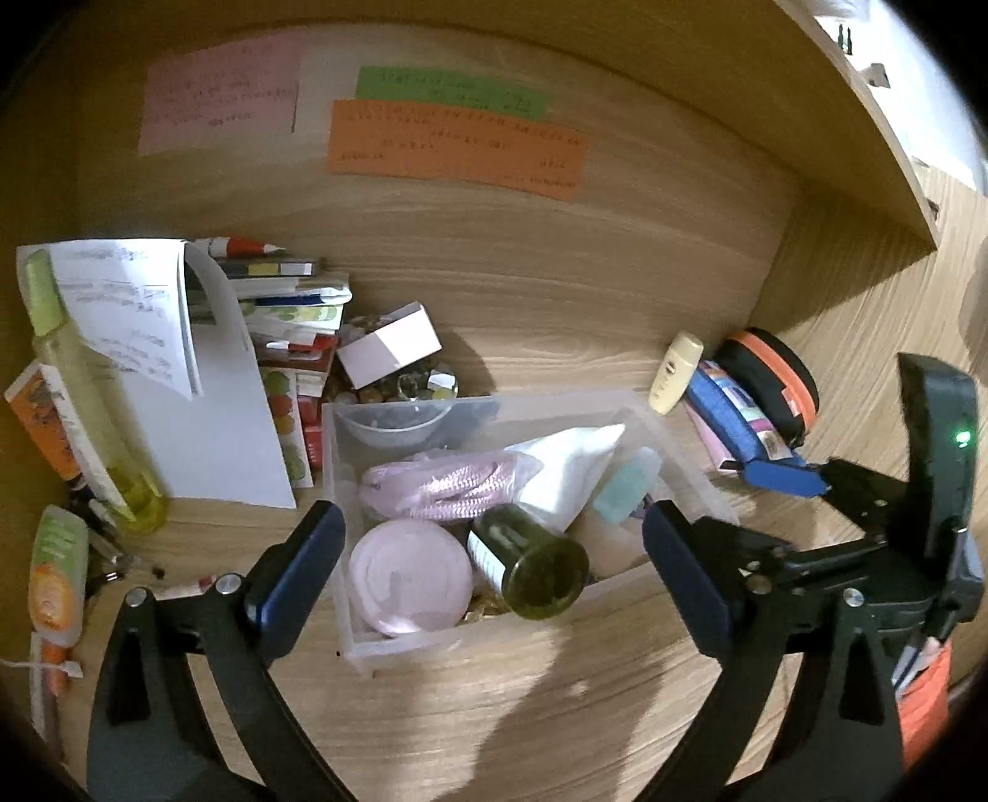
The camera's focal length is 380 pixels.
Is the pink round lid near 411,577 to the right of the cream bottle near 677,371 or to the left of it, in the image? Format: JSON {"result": "left"}
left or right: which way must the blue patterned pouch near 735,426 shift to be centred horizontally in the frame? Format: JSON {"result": "left"}
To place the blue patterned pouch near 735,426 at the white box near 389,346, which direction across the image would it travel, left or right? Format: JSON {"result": "left"}
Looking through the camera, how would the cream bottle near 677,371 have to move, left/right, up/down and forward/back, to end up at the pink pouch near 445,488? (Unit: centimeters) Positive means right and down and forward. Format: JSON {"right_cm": -22.9, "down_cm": 7.5, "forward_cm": -20.7}
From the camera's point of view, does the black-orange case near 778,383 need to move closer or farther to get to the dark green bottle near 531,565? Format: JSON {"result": "closer"}
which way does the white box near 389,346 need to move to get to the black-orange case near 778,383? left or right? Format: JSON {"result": "right"}
